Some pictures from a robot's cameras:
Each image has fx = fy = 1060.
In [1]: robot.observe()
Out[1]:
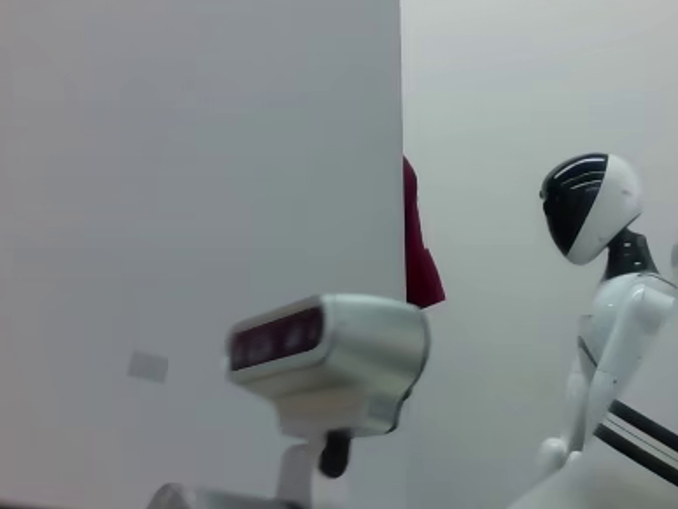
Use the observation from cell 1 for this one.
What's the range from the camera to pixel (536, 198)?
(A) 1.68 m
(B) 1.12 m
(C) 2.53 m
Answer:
C
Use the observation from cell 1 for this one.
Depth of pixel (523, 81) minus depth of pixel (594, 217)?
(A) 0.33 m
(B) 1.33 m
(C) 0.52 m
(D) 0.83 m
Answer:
C
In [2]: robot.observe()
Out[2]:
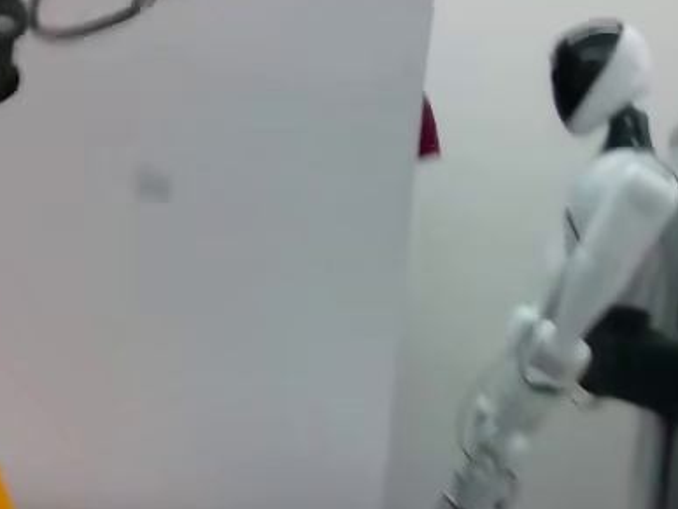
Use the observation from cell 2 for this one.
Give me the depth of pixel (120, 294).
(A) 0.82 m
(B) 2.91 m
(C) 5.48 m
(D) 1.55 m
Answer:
A
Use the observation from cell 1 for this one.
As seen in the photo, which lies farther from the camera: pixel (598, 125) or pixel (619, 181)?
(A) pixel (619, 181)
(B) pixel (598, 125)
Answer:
B
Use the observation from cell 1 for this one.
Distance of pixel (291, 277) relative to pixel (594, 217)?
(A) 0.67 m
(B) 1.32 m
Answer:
B
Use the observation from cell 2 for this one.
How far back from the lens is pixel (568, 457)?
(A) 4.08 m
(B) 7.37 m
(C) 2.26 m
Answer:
C
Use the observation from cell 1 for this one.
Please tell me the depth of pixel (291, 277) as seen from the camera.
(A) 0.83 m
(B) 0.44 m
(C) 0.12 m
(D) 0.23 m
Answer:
A
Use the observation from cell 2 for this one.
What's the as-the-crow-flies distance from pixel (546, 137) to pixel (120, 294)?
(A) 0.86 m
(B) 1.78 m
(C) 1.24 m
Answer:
B
